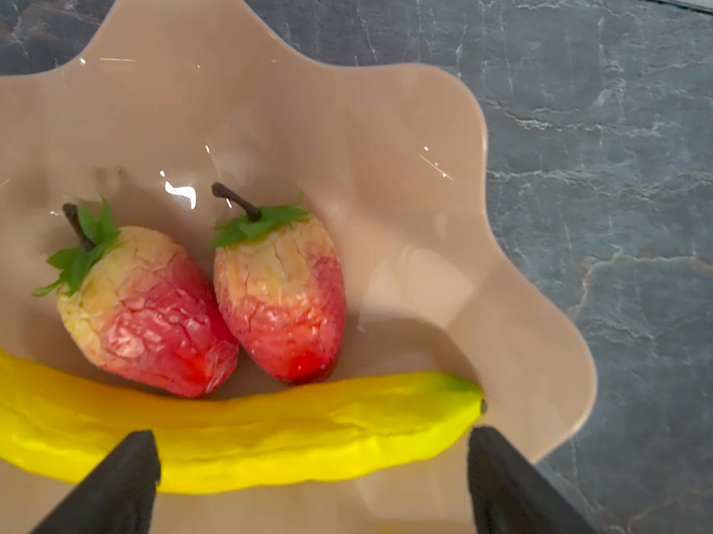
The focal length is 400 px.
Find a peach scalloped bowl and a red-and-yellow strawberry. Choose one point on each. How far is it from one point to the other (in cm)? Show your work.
Peach scalloped bowl: at (188, 103), depth: about 14.7 cm
Red-and-yellow strawberry: at (137, 303), depth: about 14.1 cm
Difference across the image: about 6.9 cm
Depth difference = 14.7 - 14.1 = 0.6 cm
Total distance = sqrt(difference across the image^2 + depth difference^2) = sqrt(6.9^2 + 0.6^2) = 6.9 cm
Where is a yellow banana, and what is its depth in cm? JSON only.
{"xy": [41, 417], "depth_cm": 13.7}
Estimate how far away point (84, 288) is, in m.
0.14
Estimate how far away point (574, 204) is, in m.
0.20
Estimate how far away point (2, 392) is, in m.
0.13
